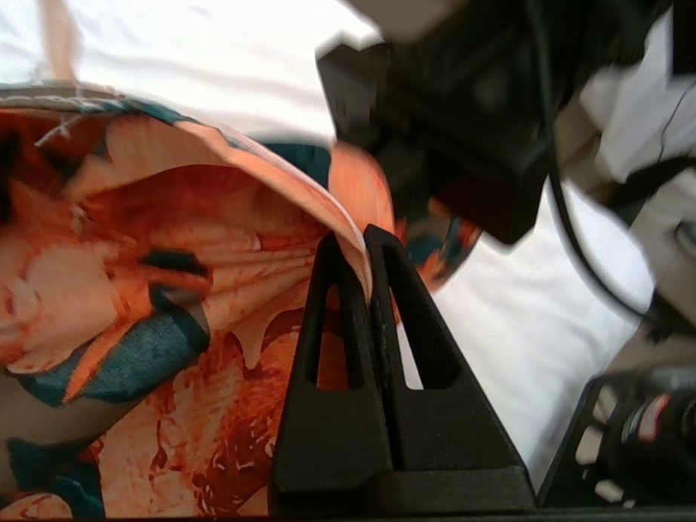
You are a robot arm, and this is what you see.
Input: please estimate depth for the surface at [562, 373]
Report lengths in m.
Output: I'd estimate 0.535 m.
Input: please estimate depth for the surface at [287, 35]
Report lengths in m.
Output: I'd estimate 0.627 m.
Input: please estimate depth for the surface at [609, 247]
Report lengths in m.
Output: I'd estimate 0.640 m.
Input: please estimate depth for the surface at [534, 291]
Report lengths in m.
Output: I'd estimate 0.567 m.
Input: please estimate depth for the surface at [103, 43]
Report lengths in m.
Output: I'd estimate 0.552 m.
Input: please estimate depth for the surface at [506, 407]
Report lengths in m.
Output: I'd estimate 0.491 m.
